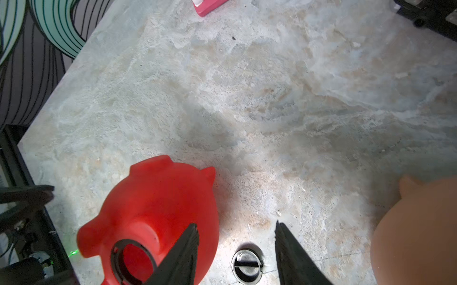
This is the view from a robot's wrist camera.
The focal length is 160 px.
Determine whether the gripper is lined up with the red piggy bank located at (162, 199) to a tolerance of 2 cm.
No
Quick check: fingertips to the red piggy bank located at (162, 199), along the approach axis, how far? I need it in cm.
The red piggy bank located at (162, 199): 2.7 cm.
